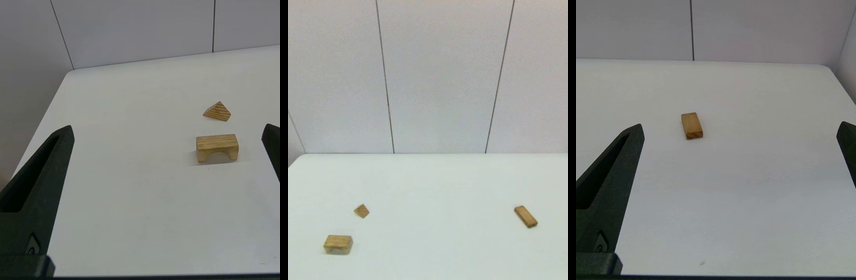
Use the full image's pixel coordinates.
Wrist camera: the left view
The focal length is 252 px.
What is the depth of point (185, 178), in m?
0.373
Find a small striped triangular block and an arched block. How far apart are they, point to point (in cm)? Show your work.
Small striped triangular block: pixel (217, 112), depth ~ 47.4 cm
Arched block: pixel (217, 148), depth ~ 37.3 cm
Offset across the image ~ 7.1 cm
Depth offset = 47.4 - 37.3 = 10.1 cm
Total distance = sqrt(offset across the image**2 + depth offset**2) = sqrt(7.1**2 + 10.1**2) = 12.3 cm
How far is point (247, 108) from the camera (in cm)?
48.7
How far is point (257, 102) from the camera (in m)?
0.499
